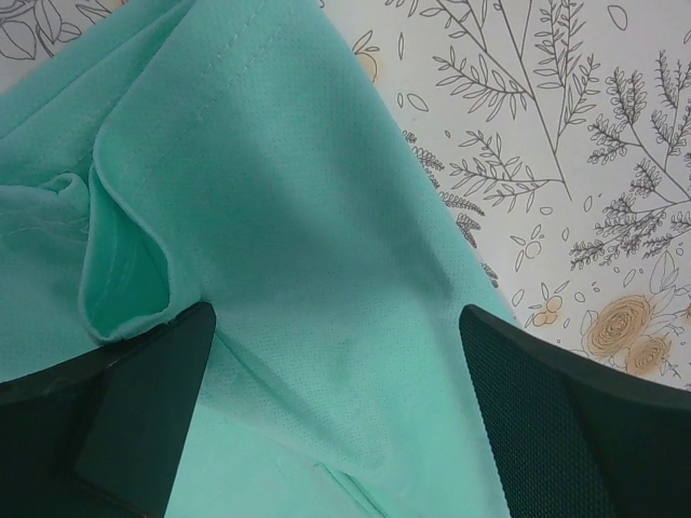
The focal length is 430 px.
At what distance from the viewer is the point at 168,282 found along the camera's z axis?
13.2cm

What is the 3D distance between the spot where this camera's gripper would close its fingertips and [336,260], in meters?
0.019

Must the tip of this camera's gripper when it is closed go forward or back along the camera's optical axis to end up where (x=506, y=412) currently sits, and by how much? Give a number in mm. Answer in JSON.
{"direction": "back", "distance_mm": 42}

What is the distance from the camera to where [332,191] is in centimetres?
14.0

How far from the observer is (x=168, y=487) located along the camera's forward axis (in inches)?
4.50

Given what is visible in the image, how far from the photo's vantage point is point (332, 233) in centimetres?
14.6

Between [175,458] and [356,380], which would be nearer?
[175,458]

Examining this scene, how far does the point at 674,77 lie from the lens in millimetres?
159

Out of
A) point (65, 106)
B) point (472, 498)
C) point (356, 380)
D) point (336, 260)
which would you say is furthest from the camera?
point (472, 498)

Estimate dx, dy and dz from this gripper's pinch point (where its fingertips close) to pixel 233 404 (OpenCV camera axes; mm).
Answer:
(-38, 36, 11)

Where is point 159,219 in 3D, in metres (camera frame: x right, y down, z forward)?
(-0.054, -0.013, 0.129)

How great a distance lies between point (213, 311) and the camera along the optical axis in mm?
147

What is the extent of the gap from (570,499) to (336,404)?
10.6cm

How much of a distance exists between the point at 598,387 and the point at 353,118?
97 millimetres

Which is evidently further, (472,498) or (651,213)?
(472,498)

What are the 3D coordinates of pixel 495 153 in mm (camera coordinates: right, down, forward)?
(58, -40, 155)

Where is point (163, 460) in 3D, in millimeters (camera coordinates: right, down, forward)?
(-46, 52, 110)

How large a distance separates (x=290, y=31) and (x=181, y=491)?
0.183m

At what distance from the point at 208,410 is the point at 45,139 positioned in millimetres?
108

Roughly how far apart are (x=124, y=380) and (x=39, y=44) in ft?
0.289

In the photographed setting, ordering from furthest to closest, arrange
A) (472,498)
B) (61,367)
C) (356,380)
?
(472,498) > (356,380) > (61,367)

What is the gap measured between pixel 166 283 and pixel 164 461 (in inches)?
2.04

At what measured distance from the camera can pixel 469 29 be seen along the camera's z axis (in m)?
0.132

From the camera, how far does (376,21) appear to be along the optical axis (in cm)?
12.4

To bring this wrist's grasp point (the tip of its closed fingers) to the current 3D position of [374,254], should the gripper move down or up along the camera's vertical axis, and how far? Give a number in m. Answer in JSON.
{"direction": "up", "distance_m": 0.021}

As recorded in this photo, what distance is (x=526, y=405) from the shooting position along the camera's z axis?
0.095 metres

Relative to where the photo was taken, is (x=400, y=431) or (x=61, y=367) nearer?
(x=61, y=367)
